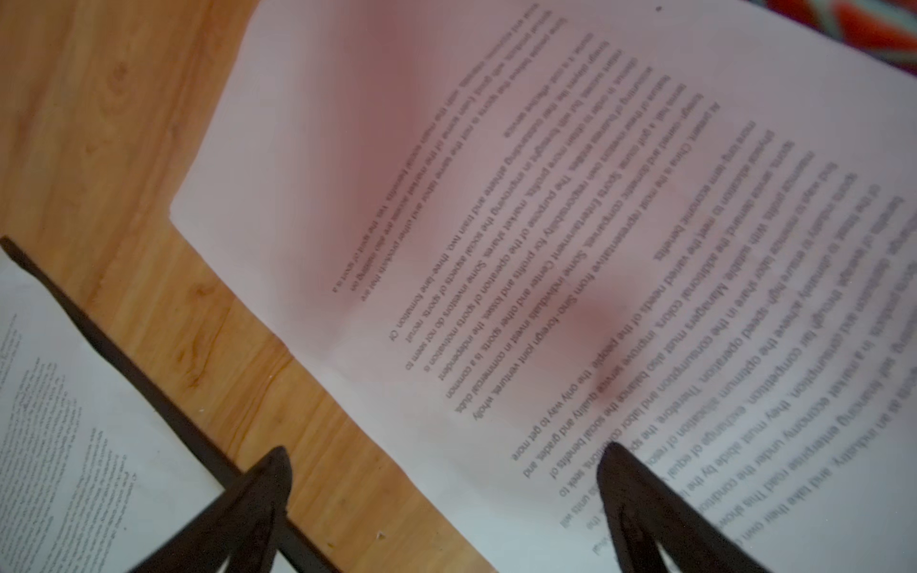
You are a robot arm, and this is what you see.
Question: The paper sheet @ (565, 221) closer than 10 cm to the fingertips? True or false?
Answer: true

